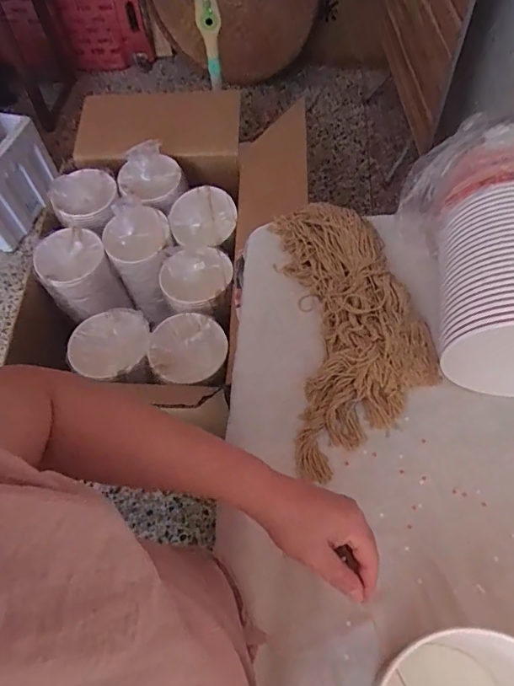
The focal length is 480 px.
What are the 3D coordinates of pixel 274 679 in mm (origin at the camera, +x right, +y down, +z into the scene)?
(17, 322, 460)

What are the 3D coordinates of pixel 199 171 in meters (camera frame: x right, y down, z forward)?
(-0.161, -0.480, 1.342)

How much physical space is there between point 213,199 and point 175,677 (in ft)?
3.509

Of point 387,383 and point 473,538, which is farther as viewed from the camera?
point 387,383

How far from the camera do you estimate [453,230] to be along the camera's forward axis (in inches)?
23.48

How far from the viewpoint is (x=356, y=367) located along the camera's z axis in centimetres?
57.2

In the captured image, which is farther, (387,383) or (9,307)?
(9,307)

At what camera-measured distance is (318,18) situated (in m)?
2.167

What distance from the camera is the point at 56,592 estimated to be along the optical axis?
19.9 centimetres

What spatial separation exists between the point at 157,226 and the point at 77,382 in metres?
0.894

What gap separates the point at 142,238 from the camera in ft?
3.806

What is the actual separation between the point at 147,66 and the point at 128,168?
1629 mm

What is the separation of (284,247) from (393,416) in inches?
11.27

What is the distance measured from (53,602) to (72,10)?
2709 millimetres

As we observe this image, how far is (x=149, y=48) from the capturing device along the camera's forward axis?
92.59 inches

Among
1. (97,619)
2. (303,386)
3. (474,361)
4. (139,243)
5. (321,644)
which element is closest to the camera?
(97,619)

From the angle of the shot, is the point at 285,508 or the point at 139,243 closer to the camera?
the point at 285,508

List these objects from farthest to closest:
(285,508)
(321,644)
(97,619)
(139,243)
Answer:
(139,243), (321,644), (285,508), (97,619)

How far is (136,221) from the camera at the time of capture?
1.199 metres

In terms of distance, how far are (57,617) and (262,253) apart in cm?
58.8

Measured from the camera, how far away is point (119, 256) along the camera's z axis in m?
1.118

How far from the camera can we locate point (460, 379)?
0.556 m

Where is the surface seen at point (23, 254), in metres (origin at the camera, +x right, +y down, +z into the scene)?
(-0.844, -0.321, 1.733)
